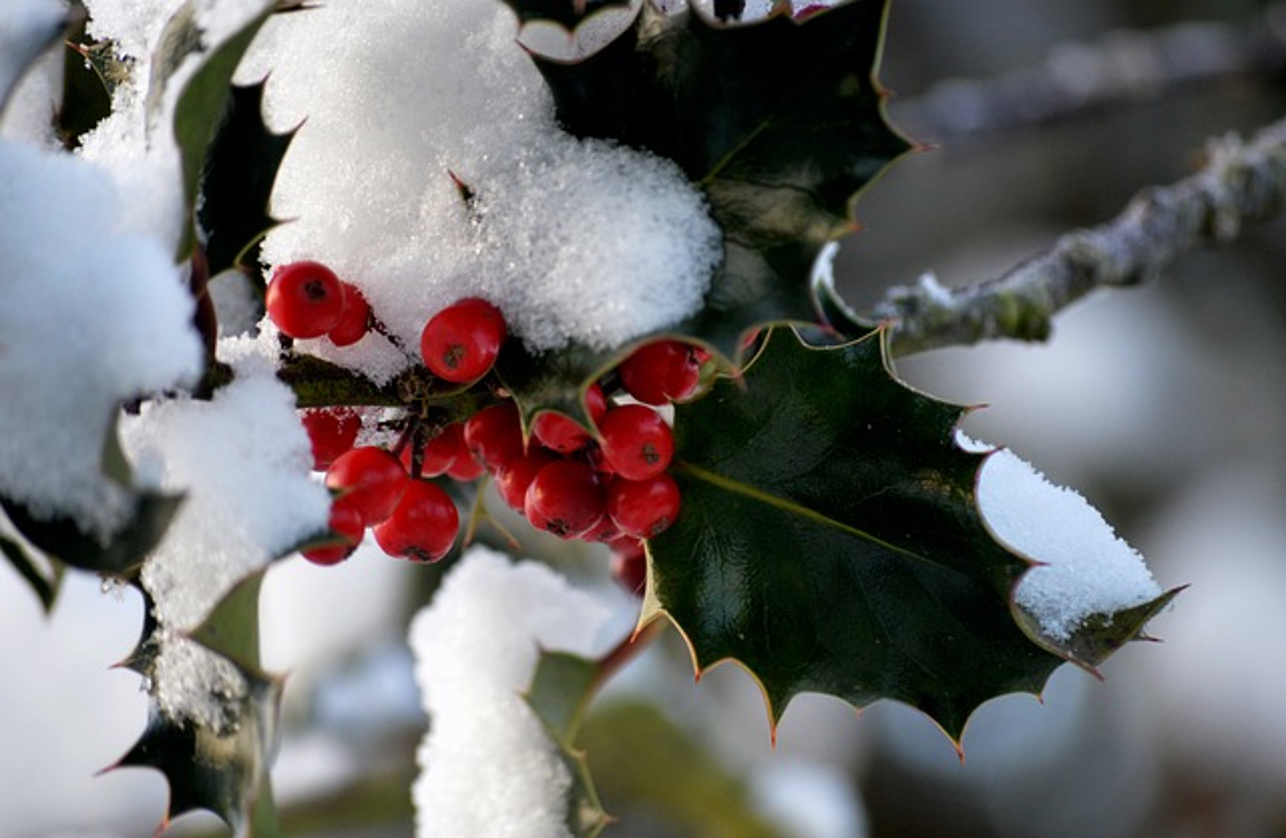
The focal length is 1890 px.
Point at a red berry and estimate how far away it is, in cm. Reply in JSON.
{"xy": [420, 523], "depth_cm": 19.2}
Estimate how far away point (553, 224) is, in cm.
17.7
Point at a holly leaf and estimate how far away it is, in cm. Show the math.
Location: (846, 543)
Edge pixels: (678, 406), (1039, 688)
Apparent span = sqrt((1039 - 678)^2 + (688 - 406)^2) = 458 px
True span: about 4.7 cm
Distance from the camera = focal length * true span / apparent span = 1890 * 4.7 / 458 = 19.4 cm
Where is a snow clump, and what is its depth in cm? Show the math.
Location: (1059, 547)
Edge pixels: (965, 441), (1116, 611)
Apparent span = sqrt((1116 - 965)^2 + (611 - 441)^2) = 227 px
True span: about 2.3 cm
Distance from the camera = focal length * true span / apparent span = 1890 * 2.3 / 227 = 19.1 cm
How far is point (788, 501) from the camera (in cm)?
19.4
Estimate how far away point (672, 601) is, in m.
0.20
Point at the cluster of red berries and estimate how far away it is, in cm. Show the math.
Location: (493, 439)
Edge pixels: (308, 410), (678, 487)
Apparent span = sqrt((678 - 308)^2 + (487 - 410)^2) = 378 px
True span: about 3.8 cm
Distance from the camera = focal length * true span / apparent span = 1890 * 3.8 / 378 = 19.0 cm
